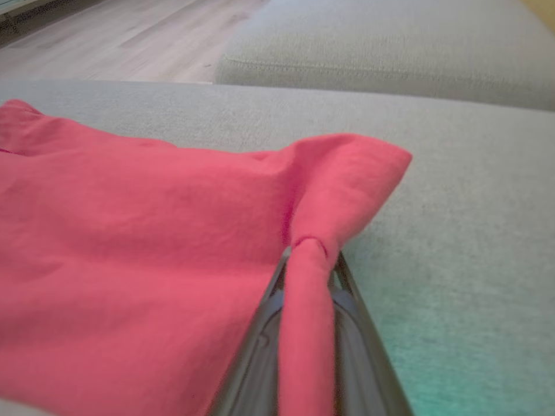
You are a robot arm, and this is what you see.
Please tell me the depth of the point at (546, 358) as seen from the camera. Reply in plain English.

Roughly 0.090 m from the viewpoint.

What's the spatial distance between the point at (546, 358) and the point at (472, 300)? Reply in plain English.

Close to 0.032 m.

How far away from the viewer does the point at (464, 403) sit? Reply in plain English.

Looks like 0.085 m.

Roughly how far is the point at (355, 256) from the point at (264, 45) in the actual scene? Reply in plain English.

Best guess: 0.402 m.

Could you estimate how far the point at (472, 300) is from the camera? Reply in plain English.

About 0.108 m.

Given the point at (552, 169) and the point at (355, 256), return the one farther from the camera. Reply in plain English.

Farther: the point at (552, 169)

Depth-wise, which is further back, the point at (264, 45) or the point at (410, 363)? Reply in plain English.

That's the point at (264, 45).

